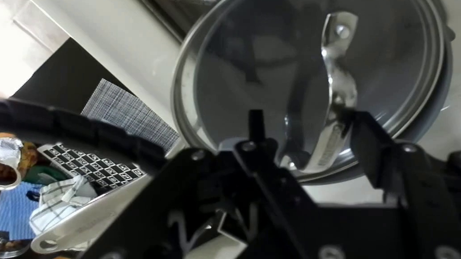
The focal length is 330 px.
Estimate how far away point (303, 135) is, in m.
0.22
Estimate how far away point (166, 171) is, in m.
0.11
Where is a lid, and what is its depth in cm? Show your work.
Position in the image: (251, 67)
Edge pixels: (174, 77), (442, 31)
Size in the image = sqrt((442 - 174)**2 + (77 - 31)**2) = 272 px
True size ~ 15.7 cm
Depth = focal length * true size / size in the image = 330 * 15.7 / 272 = 19.0 cm
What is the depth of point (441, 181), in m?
0.10
